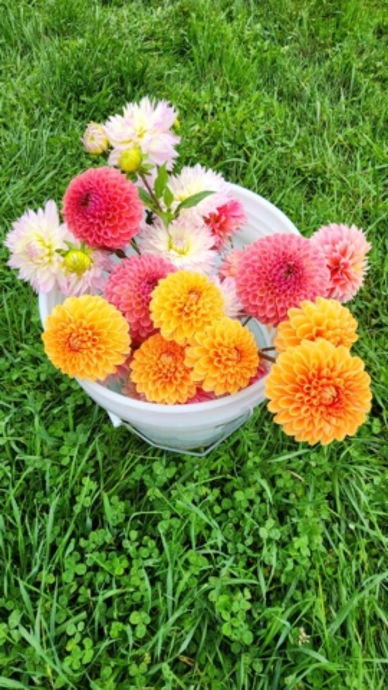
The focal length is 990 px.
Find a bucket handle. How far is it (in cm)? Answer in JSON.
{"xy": [180, 450], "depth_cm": 130.4}
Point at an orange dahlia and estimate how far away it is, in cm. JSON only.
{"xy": [318, 391], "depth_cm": 95.8}
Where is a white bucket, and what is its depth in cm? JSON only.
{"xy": [200, 413], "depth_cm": 106.6}
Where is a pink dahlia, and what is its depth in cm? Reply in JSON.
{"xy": [279, 276], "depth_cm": 102.0}
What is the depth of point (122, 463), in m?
1.328
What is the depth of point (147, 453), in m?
1.341
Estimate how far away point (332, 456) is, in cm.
134.9
